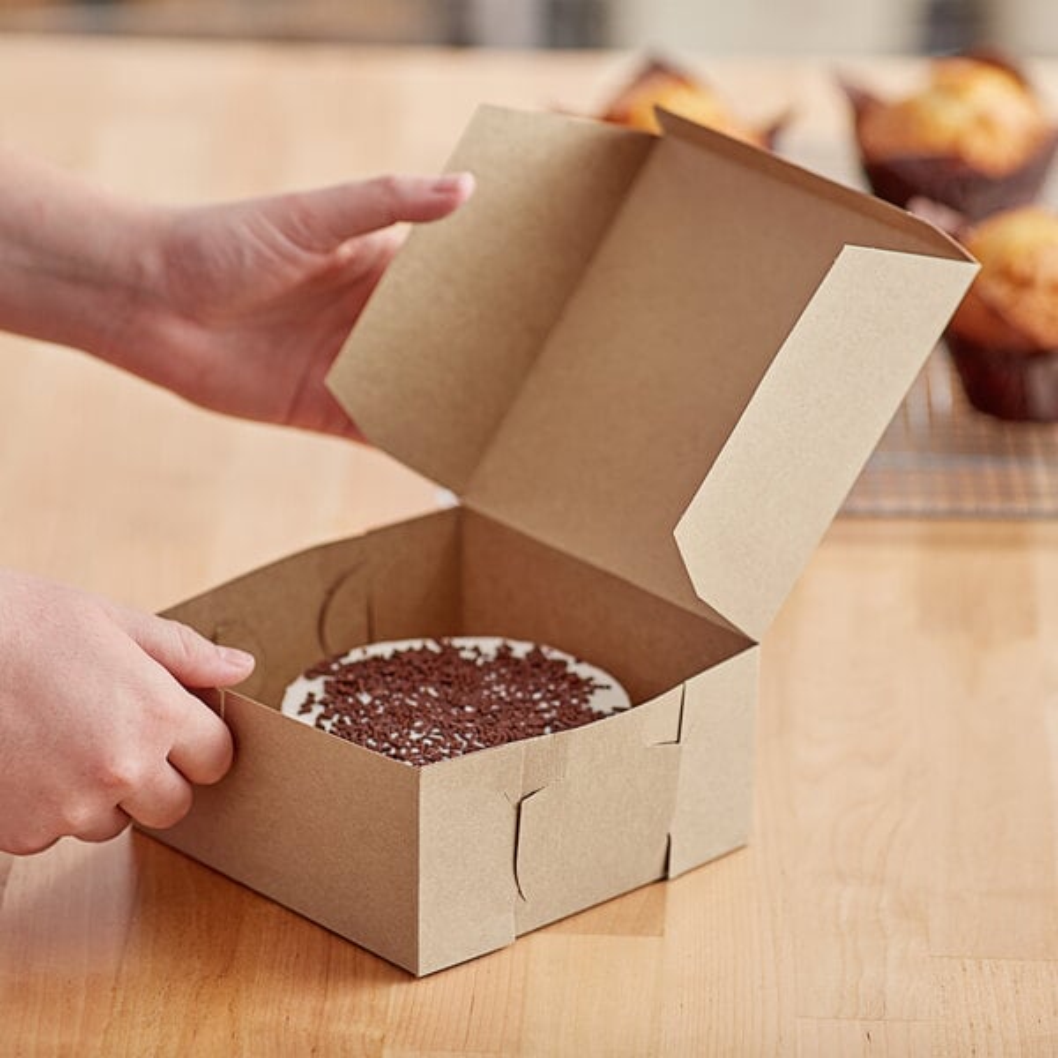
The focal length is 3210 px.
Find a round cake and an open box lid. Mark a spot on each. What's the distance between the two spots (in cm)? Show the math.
Round cake: at (450, 693), depth: about 113.4 cm
Open box lid: at (651, 351), depth: about 119.5 cm
Offset across the image: about 14.4 cm
Depth offset = 119.5 - 113.4 = 6.1 cm
Distance = sqrt(offset across the image^2 + depth offset^2) = sqrt(14.4^2 + 6.1^2) = 15.6 cm
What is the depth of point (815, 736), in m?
1.194
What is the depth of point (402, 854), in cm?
103.0
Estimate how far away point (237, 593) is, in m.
1.164
